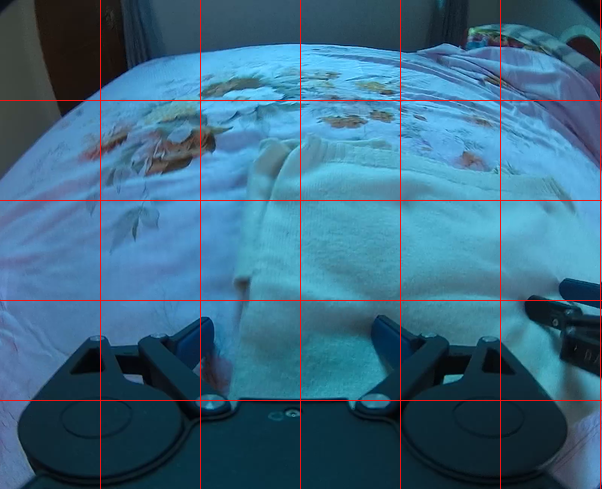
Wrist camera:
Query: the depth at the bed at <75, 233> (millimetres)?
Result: 217 millimetres
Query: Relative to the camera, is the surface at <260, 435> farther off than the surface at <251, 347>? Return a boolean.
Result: false
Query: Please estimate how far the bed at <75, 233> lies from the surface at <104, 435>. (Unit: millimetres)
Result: 257 millimetres
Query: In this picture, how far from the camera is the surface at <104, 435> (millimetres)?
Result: 40 millimetres
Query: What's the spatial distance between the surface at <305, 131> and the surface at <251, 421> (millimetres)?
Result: 299 millimetres
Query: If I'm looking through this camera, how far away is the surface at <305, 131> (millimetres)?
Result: 295 millimetres
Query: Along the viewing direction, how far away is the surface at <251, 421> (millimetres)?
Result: 54 millimetres
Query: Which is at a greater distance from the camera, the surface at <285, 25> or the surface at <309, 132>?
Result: the surface at <285, 25>
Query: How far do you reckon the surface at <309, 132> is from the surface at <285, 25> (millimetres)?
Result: 1520 millimetres
